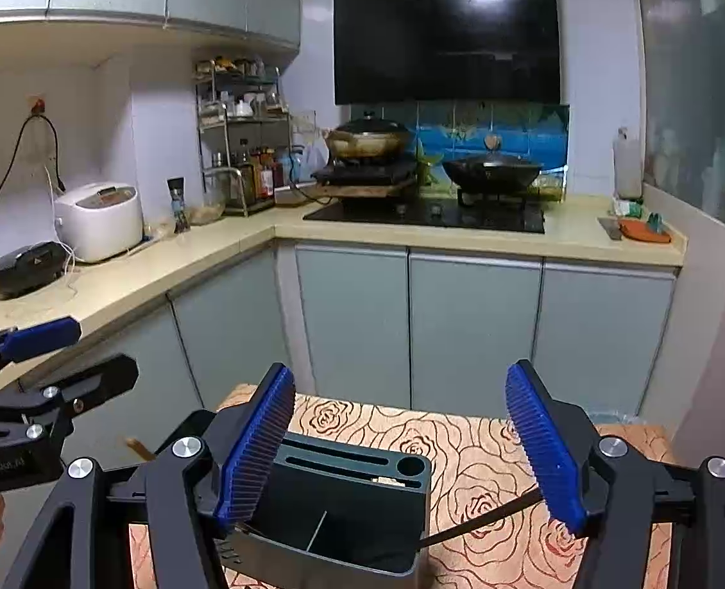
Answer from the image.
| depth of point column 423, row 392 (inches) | 48.6 |
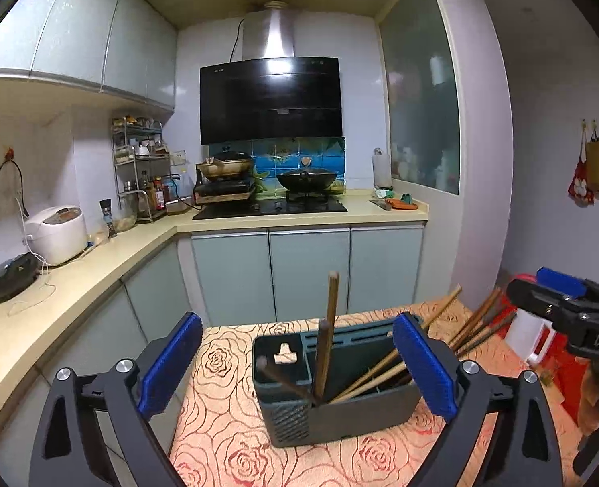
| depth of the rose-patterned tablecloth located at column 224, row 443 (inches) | 10.1 |
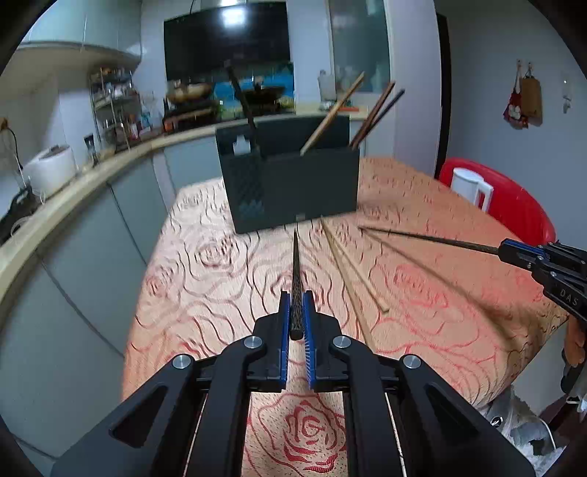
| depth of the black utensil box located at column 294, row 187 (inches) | 12.7 |
